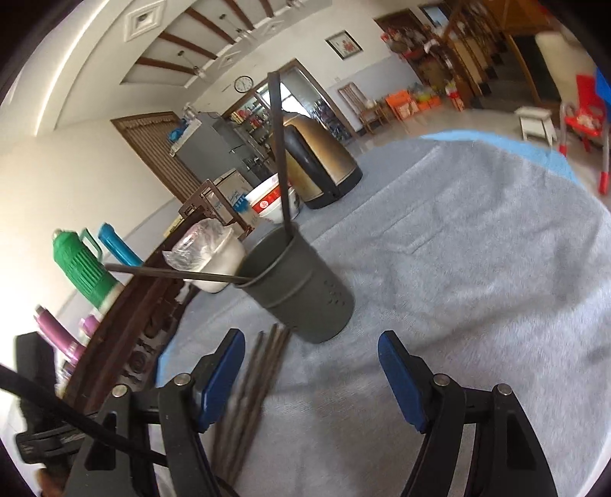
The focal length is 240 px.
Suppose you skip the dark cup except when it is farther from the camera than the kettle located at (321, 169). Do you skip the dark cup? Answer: yes
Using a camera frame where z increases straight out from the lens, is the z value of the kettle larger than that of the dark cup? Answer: yes
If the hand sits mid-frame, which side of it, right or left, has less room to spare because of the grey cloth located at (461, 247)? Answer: right
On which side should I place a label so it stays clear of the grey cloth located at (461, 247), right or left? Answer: left
